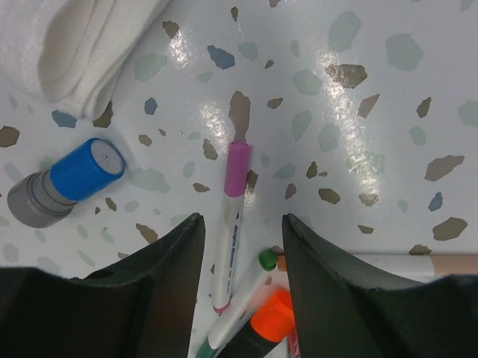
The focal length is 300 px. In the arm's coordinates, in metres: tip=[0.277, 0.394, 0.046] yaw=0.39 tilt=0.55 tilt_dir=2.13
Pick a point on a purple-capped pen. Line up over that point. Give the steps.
Purple-capped pen: at (230, 231)
Spot straight below the gripper: (247, 195)
Gap right in the picture ≈ -0.010 m
Gap up in the picture ≈ -0.023 m
Picture right, in the arm's axes = (cos(yaw), sin(yaw)) = (cos(0.39), sin(0.39)) = (0.925, 0.380)
Picture up, in the arm's axes = (-sin(yaw), cos(yaw)) = (-0.380, 0.925)
Move = gap right × picture right + gap up × picture up = -0.010 × (0.925, 0.380) + (-0.023) × (-0.380, 0.925) = (-0.001, -0.025) m
New position = tip + move = (0.277, 0.394) + (-0.001, -0.025) = (0.276, 0.369) m
Distance to move = √((-0.001)² + (-0.025)²) = 0.025 m
Lined up before moving (within 0.02 m)? 0.025 ≥ 0.02, so no
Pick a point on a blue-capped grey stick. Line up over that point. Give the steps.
Blue-capped grey stick: at (67, 183)
Spot straight below the gripper: (247, 195)
Gap right in the picture ≈ -0.099 m
Gap up in the picture ≈ 0.012 m
Picture right, in the arm's axes = (cos(yaw), sin(yaw)) = (cos(0.39), sin(0.39)) = (0.925, 0.380)
Picture up, in the arm's axes = (-sin(yaw), cos(yaw)) = (-0.380, 0.925)
Move = gap right × picture right + gap up × picture up = -0.099 × (0.925, 0.380) + 0.012 × (-0.380, 0.925) = (-0.096, -0.027) m
New position = tip + move = (0.277, 0.394) + (-0.096, -0.027) = (0.181, 0.367) m
Distance to move = √((-0.096)² + (-0.027)²) = 0.100 m
Lined up before moving (within 0.02 m)? 0.100 ≥ 0.02, so no
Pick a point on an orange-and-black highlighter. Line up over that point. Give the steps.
Orange-and-black highlighter: at (269, 321)
Spot straight below the gripper: (247, 195)
Gap right in the picture ≈ 0.016 m
Gap up in the picture ≈ -0.085 m
Picture right, in the arm's axes = (cos(yaw), sin(yaw)) = (cos(0.39), sin(0.39)) = (0.925, 0.380)
Picture up, in the arm's axes = (-sin(yaw), cos(yaw)) = (-0.380, 0.925)
Move = gap right × picture right + gap up × picture up = 0.016 × (0.925, 0.380) + (-0.085) × (-0.380, 0.925) = (0.047, -0.073) m
New position = tip + move = (0.277, 0.394) + (0.047, -0.073) = (0.324, 0.321) m
Distance to move = √(0.047² + (-0.073)²) = 0.087 m
Lined up before moving (within 0.02 m)? 0.087 ≥ 0.02, so no
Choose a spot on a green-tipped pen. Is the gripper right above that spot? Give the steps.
Green-tipped pen: at (246, 291)
Spot straight below the gripper: (247, 195)
Gap right in the picture ≈ 0.000 m
Gap up in the picture ≈ -0.071 m
Picture right, in the arm's axes = (cos(yaw), sin(yaw)) = (cos(0.39), sin(0.39)) = (0.925, 0.380)
Picture up, in the arm's axes = (-sin(yaw), cos(yaw)) = (-0.380, 0.925)
Move = gap right × picture right + gap up × picture up = 0.000 × (0.925, 0.380) + (-0.071) × (-0.380, 0.925) = (0.027, -0.066) m
New position = tip + move = (0.277, 0.394) + (0.027, -0.066) = (0.304, 0.328) m
Distance to move = √(0.027² + (-0.066)²) = 0.071 m
Lined up (within 0.02 m)? 0.071 ≥ 0.02, so no
